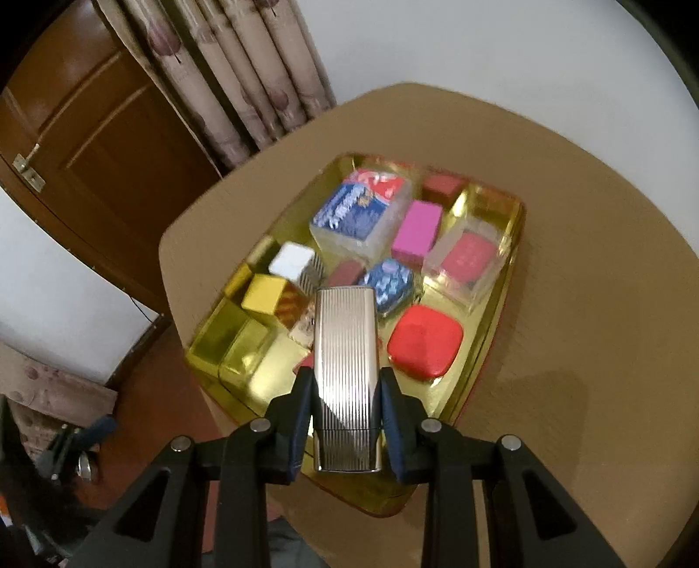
[request] From the viewpoint of someone looking back toward the camera, is the gold-lined red tin at 489,288 on their left or right?
[reply] left
[request] With x increasing rightward, is the step dx from the gold-lined red tin at 489,288 to the image centre positive?
[reply] no
